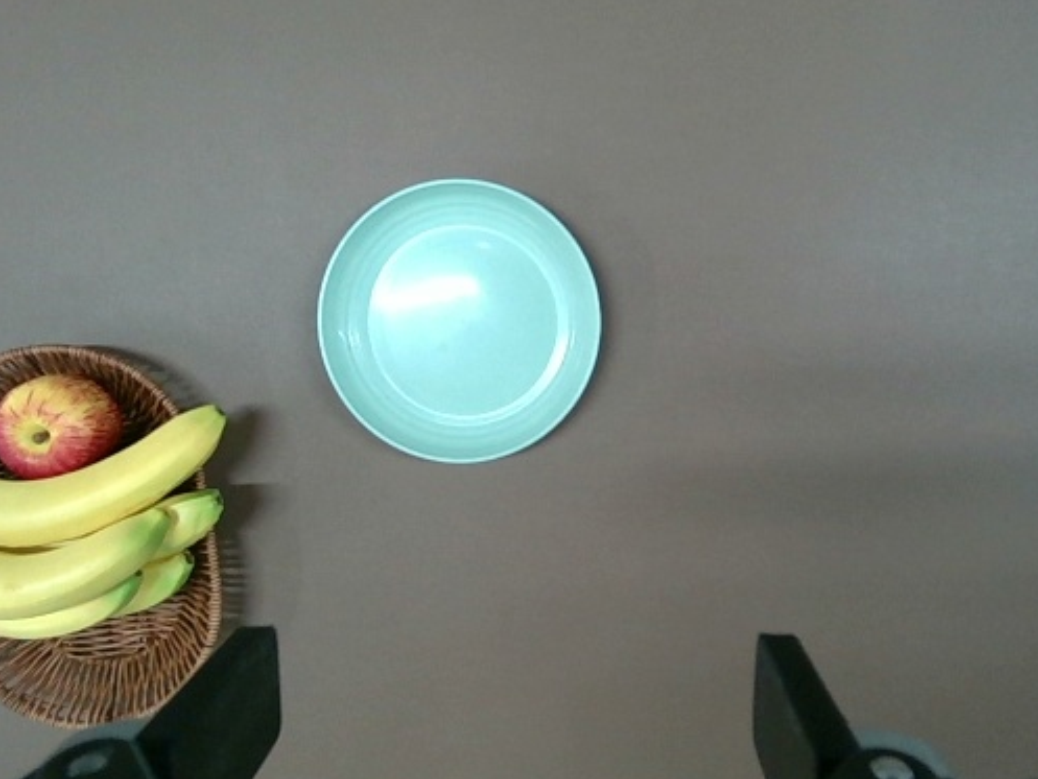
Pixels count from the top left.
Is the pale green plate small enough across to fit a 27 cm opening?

yep

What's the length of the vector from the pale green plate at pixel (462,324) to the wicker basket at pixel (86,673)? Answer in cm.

38.3 cm

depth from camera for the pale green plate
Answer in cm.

58.5 cm

